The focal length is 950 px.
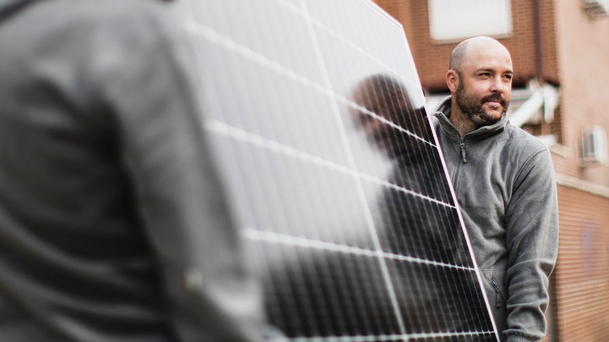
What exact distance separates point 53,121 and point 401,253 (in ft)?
4.12

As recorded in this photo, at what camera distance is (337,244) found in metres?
2.13

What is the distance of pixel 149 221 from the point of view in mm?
1439

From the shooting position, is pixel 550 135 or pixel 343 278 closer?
pixel 343 278

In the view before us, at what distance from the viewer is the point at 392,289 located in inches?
93.2

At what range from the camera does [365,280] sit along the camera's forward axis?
222 cm

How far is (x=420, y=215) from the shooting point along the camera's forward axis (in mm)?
2792

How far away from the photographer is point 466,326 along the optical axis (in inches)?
113

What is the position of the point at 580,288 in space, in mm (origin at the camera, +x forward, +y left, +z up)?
(14818, -4347, -1863)

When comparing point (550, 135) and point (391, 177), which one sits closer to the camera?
point (391, 177)

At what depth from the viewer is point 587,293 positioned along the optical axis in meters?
15.4

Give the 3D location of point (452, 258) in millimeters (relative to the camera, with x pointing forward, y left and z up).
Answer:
(2956, -464, -274)

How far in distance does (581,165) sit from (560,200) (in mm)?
10312

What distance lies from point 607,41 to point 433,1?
31.2 ft

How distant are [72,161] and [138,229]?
6.1 inches

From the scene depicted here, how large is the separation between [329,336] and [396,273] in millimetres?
456

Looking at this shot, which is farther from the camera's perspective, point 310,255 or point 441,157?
point 441,157

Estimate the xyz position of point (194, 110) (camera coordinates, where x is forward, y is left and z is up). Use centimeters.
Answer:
(144, 17, 9)

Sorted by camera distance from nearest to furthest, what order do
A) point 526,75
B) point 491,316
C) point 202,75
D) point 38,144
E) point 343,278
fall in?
1. point 38,144
2. point 202,75
3. point 343,278
4. point 491,316
5. point 526,75

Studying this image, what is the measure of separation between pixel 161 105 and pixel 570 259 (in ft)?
44.0

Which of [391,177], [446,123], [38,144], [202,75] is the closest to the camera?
[38,144]

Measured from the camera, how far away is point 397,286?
240cm

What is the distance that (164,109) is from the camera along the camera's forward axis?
1.42m
